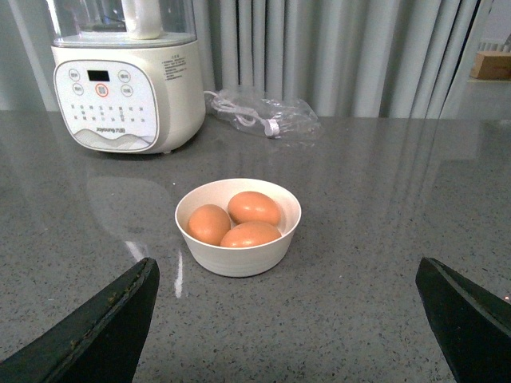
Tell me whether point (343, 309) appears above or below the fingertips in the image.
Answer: Below
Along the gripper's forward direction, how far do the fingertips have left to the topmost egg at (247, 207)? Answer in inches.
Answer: 7.9 in
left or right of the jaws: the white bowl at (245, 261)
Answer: Left
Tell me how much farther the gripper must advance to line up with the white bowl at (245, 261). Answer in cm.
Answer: 13.1 cm
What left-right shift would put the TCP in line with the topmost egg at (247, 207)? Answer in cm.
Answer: Left 1.7 cm
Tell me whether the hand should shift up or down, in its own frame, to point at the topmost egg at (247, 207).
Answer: Down
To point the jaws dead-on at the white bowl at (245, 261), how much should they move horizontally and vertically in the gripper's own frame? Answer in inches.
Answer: Left 0.7 in and down 4.5 in
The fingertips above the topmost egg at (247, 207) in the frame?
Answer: No
